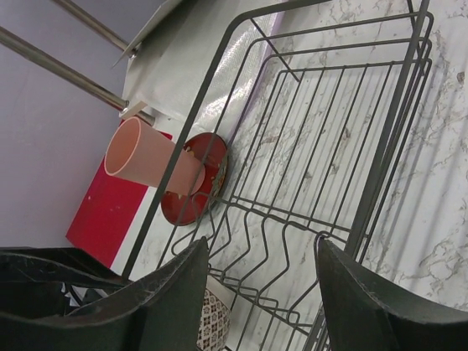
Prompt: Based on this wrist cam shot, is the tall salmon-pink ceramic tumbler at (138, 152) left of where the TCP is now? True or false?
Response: True.

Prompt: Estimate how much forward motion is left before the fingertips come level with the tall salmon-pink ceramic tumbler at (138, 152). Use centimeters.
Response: 24.2 centimetres.

